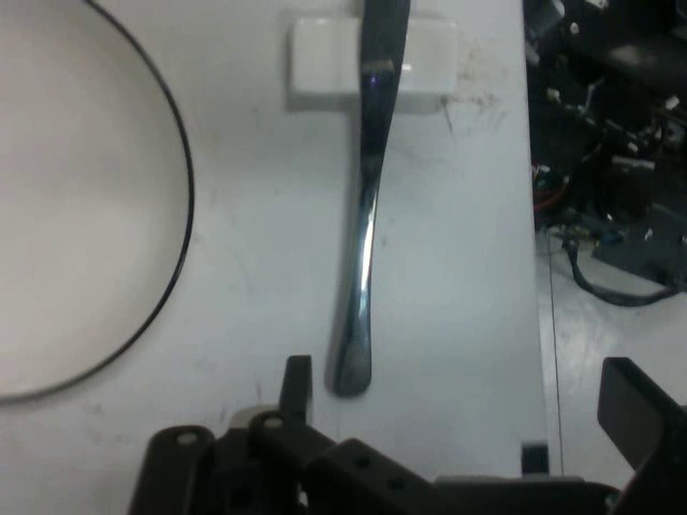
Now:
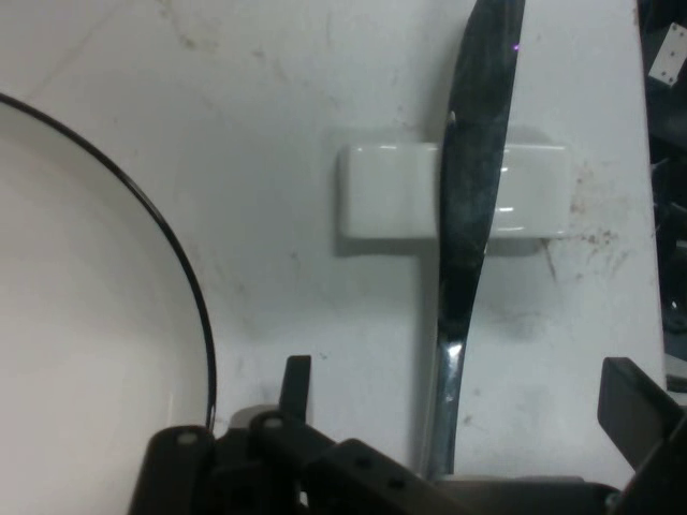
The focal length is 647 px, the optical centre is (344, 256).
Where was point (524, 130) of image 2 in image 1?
[425, 11]
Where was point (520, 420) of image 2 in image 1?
[424, 240]
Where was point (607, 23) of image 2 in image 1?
out of view
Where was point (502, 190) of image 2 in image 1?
[407, 55]
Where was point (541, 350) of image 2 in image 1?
[441, 187]
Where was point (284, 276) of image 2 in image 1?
[247, 126]
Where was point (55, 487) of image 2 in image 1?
[73, 283]
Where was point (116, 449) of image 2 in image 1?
[120, 255]
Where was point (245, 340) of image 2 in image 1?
[217, 175]
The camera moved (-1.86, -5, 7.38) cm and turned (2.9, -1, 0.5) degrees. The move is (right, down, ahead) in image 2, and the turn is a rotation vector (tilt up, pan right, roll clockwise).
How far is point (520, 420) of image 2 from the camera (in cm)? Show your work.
Same point in image 1: (424, 240)
Lens distortion: small
Without the rotation = (424, 240) rotated by (-2.9, 1, -0.5) degrees = (435, 272)
Shift in y = 272 - 420 = -148 px
Pixels from centre = 272 - 256 = 16 px
Depth = (focal length * move down - pixels from centre * move ahead) / shift = (647 * (-5) - 16 * 7.38) / (-148) = (-3235 - 118.08) / (-148) = -3353.08 / (-148) = 22.7 cm
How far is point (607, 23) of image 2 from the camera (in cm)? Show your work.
Same point in image 1: out of view, so can't triangulate
Depth by eye: about 21.7 cm
